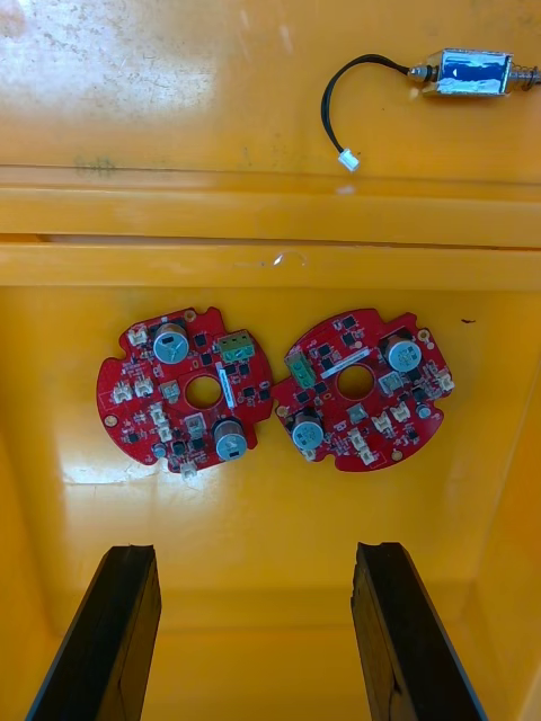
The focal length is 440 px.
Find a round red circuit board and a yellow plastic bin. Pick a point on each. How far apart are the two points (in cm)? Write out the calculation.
Round red circuit board: pixel (406, 368), depth ≈ 21.6 cm
Yellow plastic bin: pixel (124, 163), depth ≈ 19.7 cm
Offset across the image ≈ 16.1 cm
Depth offset = 21.6 - 19.7 = 1.9 cm
Distance = √(offset across the image² + depth offset²) = √(16.1² + 1.9²) = 16.2 cm
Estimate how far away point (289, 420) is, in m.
0.242
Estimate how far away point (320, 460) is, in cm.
24.8
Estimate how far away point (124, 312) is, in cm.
22.3
